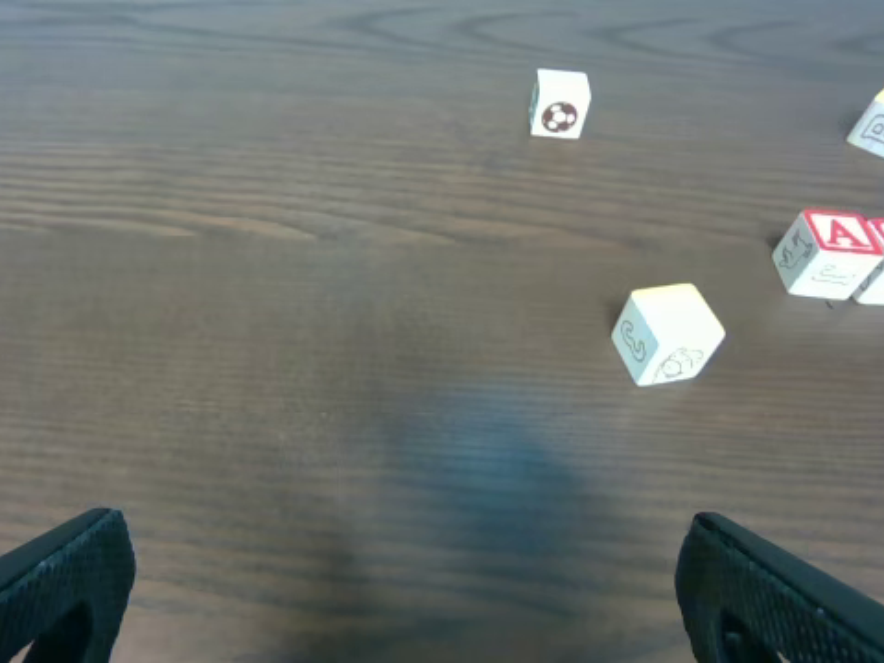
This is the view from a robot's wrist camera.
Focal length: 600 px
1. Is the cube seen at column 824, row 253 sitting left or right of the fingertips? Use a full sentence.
Horizontally, the cube seen at column 824, row 253 is offset from the gripper to the right.
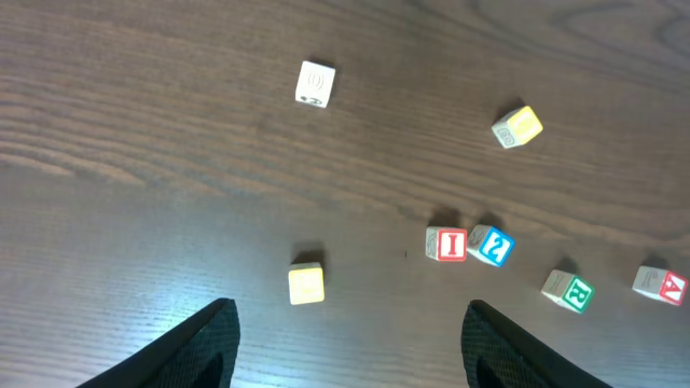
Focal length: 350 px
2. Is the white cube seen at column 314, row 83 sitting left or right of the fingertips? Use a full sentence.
Horizontally, the white cube seen at column 314, row 83 is offset from the gripper to the left.
